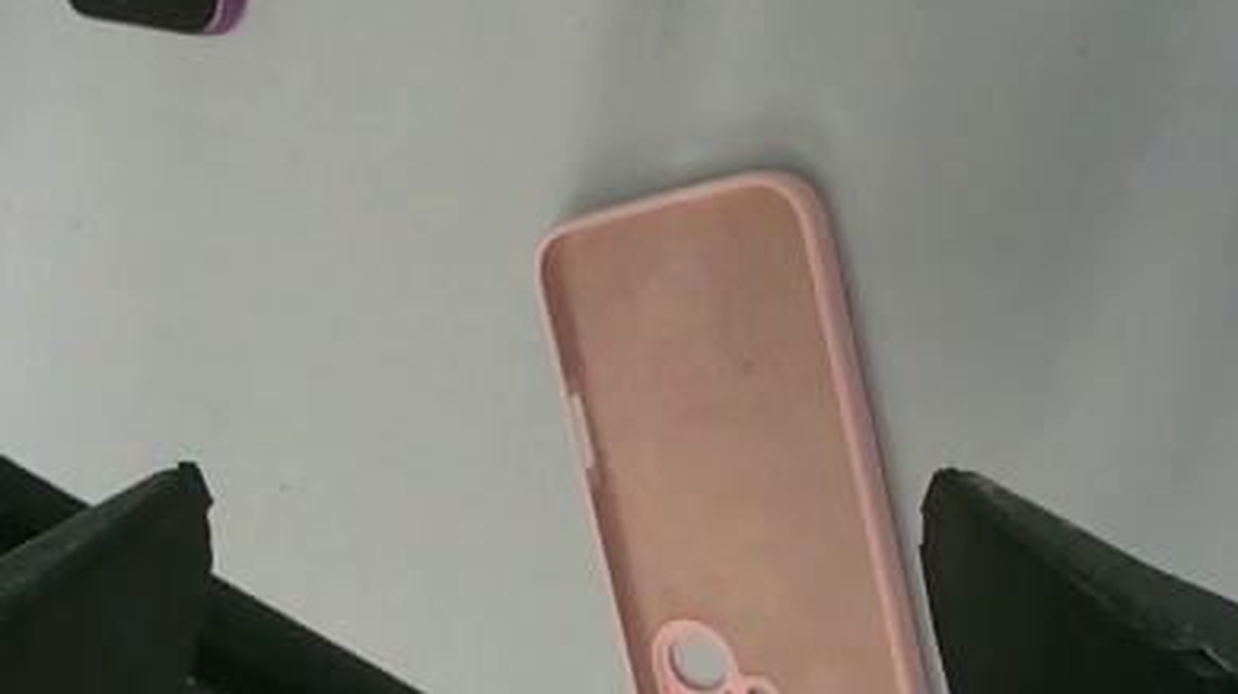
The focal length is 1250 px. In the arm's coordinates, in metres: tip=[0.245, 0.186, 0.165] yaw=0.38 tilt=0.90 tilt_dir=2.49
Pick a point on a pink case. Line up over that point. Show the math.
Pink case: pixel (727, 485)
Spot straight below the gripper: (940, 340)
Offset right in the picture: about -0.051 m
Offset up in the picture: about -0.040 m
Picture right, in the arm's axes = (cos(yaw), sin(yaw)) = (cos(0.38), sin(0.38)) = (0.929, 0.371)
Picture up, in the arm's axes = (-sin(yaw), cos(yaw)) = (-0.371, 0.929)
Move = offset right * picture right + offset up * picture up = -0.051 * (0.929, 0.371) + (-0.040) * (-0.371, 0.929) = (-0.033, -0.056) m
Goal = tip + move = (0.245, 0.186) + (-0.033, -0.056) = (0.212, 0.130) m
Distance to move = sqrt((-0.033)^2 + (-0.056)^2) = 0.065 m
Already lined up (within 0.02 m)? 0.065 >= 0.02, so no
